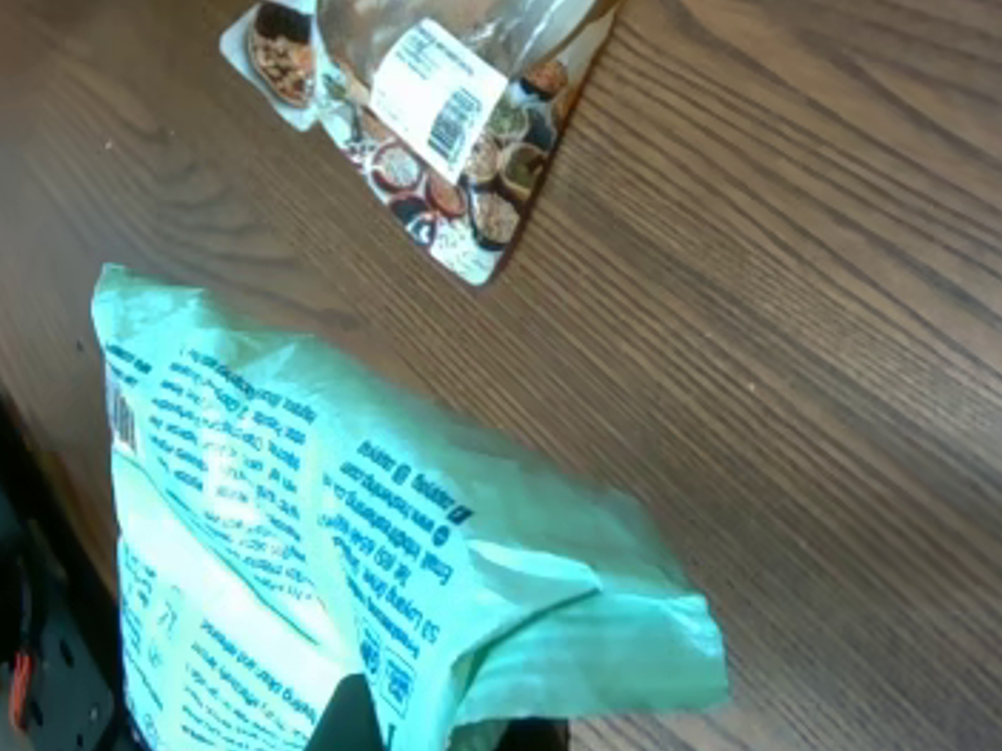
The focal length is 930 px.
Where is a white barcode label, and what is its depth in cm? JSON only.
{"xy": [435, 92], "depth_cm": 31.1}
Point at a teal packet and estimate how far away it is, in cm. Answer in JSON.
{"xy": [366, 541], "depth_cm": 9.1}
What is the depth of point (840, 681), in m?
0.243
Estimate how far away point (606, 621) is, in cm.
8.1
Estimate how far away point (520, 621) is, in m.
0.079
